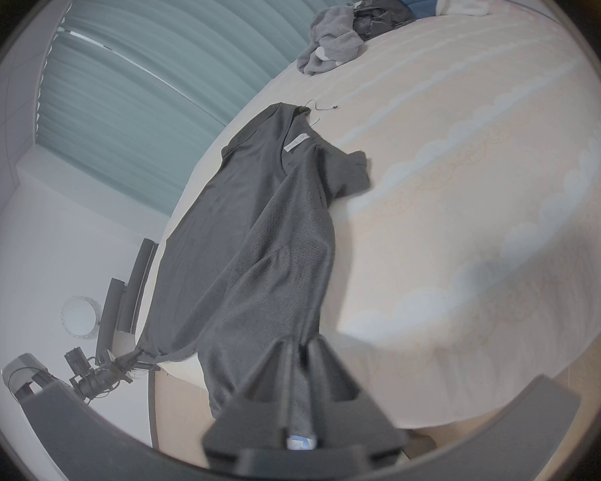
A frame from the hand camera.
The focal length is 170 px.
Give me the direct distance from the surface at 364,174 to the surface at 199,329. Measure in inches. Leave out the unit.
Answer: 9.3
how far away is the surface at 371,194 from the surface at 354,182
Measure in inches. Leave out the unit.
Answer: 0.6
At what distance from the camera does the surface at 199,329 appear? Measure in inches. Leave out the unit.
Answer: 7.0
